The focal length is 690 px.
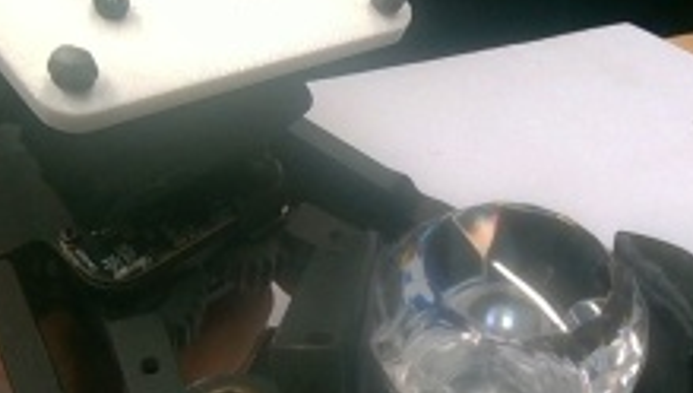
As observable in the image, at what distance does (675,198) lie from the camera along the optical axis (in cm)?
35.4

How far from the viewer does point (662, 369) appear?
0.078 m

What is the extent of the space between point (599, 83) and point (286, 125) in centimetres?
39.1

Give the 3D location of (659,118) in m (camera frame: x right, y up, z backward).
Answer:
(0.204, 0.051, -0.432)

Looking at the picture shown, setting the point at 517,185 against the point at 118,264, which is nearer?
the point at 118,264

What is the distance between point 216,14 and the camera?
10.8 cm

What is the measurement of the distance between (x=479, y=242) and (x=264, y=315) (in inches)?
4.58

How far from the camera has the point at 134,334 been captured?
13.4cm

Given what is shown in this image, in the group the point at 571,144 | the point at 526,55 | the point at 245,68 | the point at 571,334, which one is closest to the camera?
the point at 571,334

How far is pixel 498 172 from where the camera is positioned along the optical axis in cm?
38.4

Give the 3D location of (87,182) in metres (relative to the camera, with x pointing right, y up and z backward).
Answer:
(-0.045, 0.002, -0.129)

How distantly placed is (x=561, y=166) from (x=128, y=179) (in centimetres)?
30.4

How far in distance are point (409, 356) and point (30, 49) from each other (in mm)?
63

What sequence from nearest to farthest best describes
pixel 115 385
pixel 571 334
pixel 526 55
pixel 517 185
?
pixel 571 334
pixel 115 385
pixel 517 185
pixel 526 55

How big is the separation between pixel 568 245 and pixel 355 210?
0.277 ft

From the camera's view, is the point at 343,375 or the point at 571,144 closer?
the point at 343,375

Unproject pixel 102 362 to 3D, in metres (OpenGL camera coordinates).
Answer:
(-0.046, -0.032, -0.135)

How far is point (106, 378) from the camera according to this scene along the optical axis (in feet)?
0.439

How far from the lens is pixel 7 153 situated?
0.154 meters

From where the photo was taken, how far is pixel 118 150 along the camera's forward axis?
126mm

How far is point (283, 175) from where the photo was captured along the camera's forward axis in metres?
0.159

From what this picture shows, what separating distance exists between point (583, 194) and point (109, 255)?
284 mm

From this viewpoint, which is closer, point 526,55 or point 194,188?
point 194,188
